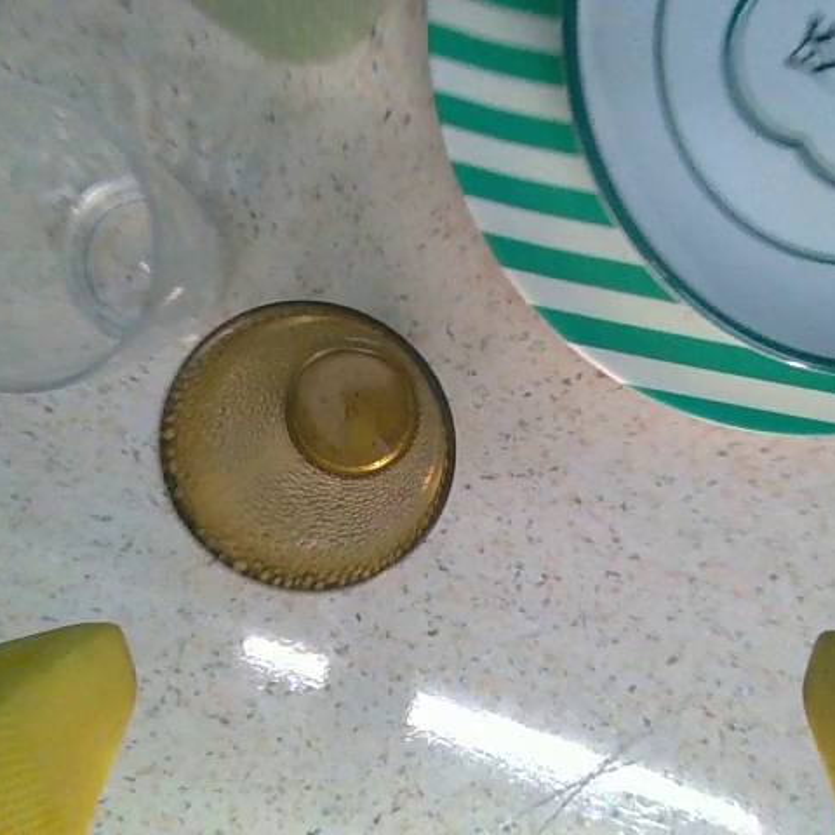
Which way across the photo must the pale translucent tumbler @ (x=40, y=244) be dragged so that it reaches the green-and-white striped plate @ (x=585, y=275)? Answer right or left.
Right.
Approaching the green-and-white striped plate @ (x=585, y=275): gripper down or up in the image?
Up.
